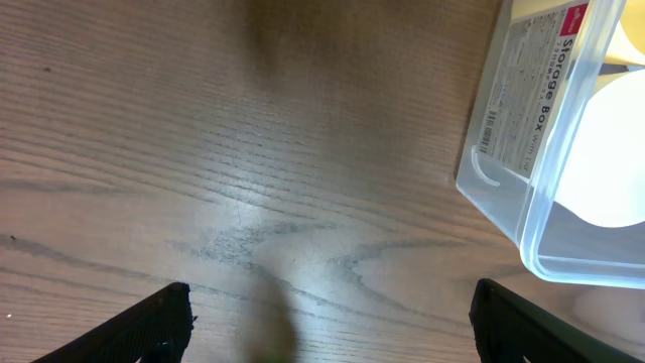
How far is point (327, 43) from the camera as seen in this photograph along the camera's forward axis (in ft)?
0.681

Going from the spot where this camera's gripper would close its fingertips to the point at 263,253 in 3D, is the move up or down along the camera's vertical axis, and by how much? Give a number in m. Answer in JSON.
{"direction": "down", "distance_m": 0.020}

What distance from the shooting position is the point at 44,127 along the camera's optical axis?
0.206m

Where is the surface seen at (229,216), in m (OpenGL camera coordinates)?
(-0.069, -0.024, -0.237)

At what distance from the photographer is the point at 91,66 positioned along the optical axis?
0.198 metres

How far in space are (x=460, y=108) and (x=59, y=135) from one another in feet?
0.876

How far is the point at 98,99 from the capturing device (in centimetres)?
20.4

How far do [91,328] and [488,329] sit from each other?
0.963 feet

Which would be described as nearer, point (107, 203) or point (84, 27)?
point (84, 27)

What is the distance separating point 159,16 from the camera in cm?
19.3

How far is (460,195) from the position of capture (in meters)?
0.250

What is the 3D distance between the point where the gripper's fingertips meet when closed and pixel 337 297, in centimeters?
18.4

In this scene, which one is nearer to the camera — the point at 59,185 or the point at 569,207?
the point at 569,207

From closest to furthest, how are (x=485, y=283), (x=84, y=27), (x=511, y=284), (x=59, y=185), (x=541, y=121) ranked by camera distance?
(x=485, y=283), (x=541, y=121), (x=84, y=27), (x=59, y=185), (x=511, y=284)

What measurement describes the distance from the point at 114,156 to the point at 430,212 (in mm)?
228

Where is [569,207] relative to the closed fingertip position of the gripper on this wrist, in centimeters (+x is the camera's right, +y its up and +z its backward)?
(12.1, 2.2, -6.3)

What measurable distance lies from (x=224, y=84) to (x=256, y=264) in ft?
0.438

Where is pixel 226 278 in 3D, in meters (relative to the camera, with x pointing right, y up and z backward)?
(-0.076, -0.074, -0.253)

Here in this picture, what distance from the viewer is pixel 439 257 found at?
0.266m

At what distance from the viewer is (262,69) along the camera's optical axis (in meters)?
0.208

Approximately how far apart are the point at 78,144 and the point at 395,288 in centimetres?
25.4

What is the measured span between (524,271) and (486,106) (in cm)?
15.8

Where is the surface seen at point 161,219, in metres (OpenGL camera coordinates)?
(-0.117, -0.026, -0.233)

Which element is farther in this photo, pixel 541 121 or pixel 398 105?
pixel 398 105

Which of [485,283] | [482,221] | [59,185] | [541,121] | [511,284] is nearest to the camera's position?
[485,283]

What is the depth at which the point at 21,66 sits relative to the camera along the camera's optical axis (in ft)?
0.637

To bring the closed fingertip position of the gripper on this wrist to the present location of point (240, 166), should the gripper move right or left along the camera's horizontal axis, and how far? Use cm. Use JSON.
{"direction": "left", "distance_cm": 5.8}
